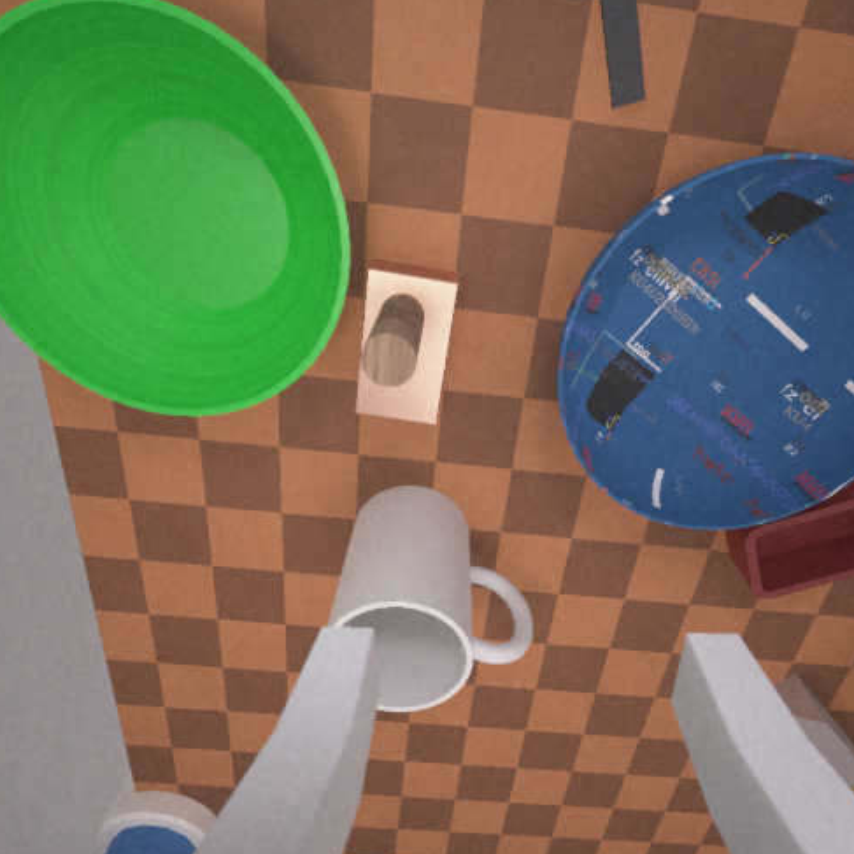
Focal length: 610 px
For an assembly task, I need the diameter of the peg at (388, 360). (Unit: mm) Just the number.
20
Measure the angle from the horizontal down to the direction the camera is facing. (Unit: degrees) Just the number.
65
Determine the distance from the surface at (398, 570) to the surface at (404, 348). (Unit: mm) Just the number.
110
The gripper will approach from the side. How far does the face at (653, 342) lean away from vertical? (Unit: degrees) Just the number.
90
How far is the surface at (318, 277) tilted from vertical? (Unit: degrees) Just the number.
34
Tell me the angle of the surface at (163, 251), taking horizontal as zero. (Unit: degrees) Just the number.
0
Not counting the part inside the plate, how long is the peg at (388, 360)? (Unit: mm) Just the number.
65
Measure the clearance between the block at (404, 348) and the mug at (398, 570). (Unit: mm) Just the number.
51
